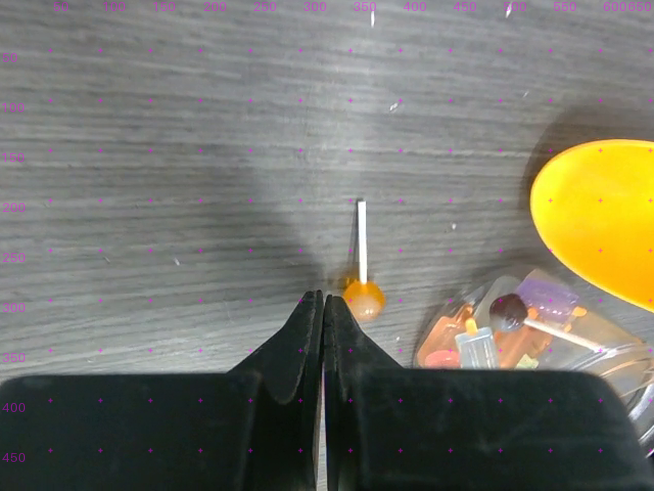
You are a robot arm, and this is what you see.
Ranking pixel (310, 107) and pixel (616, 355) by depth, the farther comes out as pixel (616, 355).
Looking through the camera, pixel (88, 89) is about 99mm away.
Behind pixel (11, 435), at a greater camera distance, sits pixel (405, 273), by 134mm.
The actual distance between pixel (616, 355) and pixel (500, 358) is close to 39mm.
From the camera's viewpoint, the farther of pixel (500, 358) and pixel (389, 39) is pixel (500, 358).
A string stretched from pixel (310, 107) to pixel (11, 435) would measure 104mm.
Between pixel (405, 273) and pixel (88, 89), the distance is 115mm.
